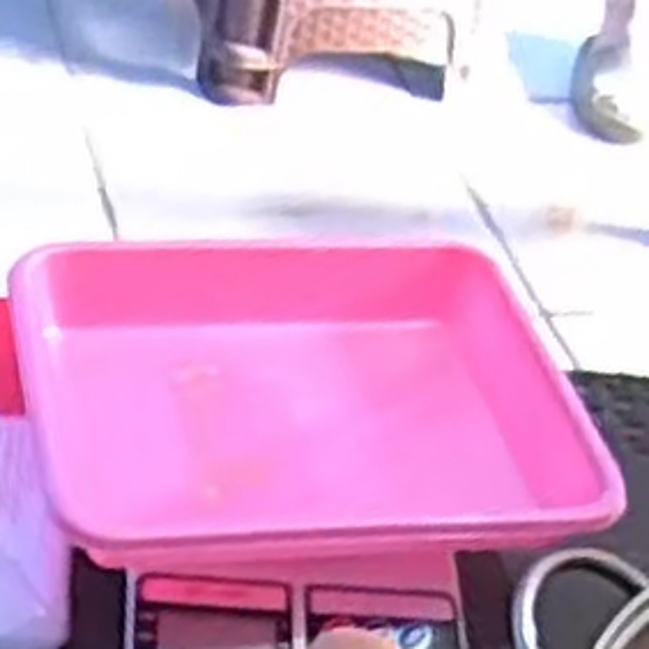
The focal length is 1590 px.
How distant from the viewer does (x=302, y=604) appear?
1.996 feet

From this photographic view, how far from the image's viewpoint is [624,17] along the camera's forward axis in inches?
78.46

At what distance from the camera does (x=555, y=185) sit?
1.796 metres

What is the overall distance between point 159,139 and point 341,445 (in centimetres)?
110.8

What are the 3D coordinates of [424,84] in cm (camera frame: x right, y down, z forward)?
(12.3, -29.6, 195.6)

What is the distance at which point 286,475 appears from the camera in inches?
25.48

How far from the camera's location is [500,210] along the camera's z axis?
1.810 metres

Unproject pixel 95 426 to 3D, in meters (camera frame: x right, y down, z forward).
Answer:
(-0.093, 0.041, 0.639)

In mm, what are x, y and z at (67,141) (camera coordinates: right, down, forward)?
(-277, -197, 1696)

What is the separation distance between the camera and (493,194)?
181.3cm

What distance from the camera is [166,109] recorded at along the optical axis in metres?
1.769

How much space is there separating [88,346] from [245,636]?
14.7 centimetres

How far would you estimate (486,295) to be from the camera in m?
0.717

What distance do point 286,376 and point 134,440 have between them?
0.074 metres

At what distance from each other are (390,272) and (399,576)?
180 millimetres

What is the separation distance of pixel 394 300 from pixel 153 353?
13.1 centimetres

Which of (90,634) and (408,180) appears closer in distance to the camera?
(90,634)

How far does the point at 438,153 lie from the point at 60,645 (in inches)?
50.83

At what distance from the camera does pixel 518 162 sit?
1.804 m
